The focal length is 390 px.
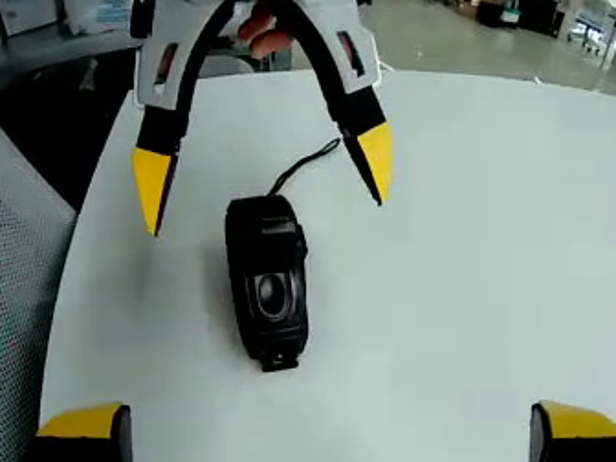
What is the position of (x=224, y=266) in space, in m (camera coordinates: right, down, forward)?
(-0.066, 0.028, 0.301)

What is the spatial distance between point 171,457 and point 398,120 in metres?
0.44

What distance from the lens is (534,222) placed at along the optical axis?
0.35 meters

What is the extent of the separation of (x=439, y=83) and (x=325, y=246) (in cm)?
40.5

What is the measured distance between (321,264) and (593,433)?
0.24 meters

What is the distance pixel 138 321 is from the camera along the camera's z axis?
0.857 feet

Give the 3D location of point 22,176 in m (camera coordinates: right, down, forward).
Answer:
(-0.267, -0.049, 0.288)

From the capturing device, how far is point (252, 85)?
0.52 meters

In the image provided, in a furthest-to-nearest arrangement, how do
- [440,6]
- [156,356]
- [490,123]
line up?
[440,6] > [490,123] > [156,356]

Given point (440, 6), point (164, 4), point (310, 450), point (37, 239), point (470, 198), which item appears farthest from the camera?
point (440, 6)

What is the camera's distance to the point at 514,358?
0.25 metres

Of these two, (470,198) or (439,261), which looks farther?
(470,198)

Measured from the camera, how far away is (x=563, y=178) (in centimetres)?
41.2

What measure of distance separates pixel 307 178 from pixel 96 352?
249 millimetres

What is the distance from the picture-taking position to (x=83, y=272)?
11.33 inches

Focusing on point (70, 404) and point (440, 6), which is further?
point (440, 6)

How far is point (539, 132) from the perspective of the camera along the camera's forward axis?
19.31 inches

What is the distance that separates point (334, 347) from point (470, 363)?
0.10m

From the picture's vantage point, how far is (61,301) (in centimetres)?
26.5

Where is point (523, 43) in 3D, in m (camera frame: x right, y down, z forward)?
(2.412, -2.147, 3.531)

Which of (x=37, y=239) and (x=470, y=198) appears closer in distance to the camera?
(x=37, y=239)

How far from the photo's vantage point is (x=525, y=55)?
10.522ft

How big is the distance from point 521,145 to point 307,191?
310 millimetres
